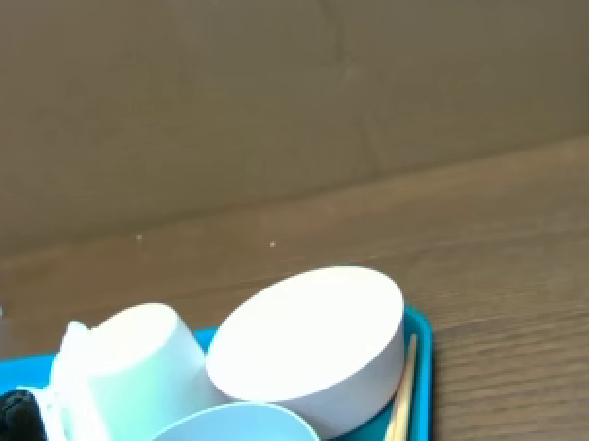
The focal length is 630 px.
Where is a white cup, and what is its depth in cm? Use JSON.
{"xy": [148, 381], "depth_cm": 33.0}
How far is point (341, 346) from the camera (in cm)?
34.3
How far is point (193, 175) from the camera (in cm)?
69.7
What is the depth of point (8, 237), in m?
0.80
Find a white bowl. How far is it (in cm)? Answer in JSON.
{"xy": [304, 352], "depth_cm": 35.3}
